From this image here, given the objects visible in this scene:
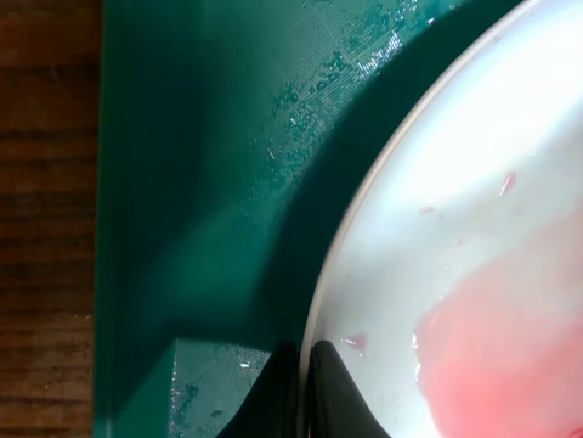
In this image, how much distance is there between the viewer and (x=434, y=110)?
86mm

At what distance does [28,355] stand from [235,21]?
0.089 metres

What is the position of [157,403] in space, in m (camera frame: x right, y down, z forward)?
(-0.034, 0.047, 0.100)

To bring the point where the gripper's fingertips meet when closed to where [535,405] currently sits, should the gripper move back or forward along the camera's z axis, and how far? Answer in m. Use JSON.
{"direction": "forward", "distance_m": 0.021}

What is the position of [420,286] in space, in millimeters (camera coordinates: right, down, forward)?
(32, 17, 98)

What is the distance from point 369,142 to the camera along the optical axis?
0.291 ft

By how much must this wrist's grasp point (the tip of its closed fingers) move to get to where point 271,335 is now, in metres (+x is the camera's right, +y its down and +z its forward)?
(-0.007, -0.005, 0.004)

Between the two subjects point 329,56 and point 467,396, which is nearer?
point 329,56

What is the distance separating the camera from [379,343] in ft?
0.330

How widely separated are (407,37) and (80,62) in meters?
0.067

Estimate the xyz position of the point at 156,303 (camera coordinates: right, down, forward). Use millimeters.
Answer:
(-32, 20, 93)

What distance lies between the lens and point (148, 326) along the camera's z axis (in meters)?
0.095

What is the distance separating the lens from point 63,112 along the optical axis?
0.081 m

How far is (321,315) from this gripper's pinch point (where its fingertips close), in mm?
12

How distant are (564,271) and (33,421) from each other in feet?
0.467

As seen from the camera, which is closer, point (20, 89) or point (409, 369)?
point (20, 89)

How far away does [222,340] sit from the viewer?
0.098 meters

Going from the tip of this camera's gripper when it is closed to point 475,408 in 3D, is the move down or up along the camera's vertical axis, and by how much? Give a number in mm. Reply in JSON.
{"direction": "down", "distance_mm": 21}

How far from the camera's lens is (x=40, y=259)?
8.8 cm

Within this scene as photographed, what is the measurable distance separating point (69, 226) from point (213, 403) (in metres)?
0.056

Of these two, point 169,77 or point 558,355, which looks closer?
point 169,77

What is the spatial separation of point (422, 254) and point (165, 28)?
0.246 ft

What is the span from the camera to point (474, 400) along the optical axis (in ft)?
0.365

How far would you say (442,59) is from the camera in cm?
8.6

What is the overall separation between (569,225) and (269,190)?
7.9cm
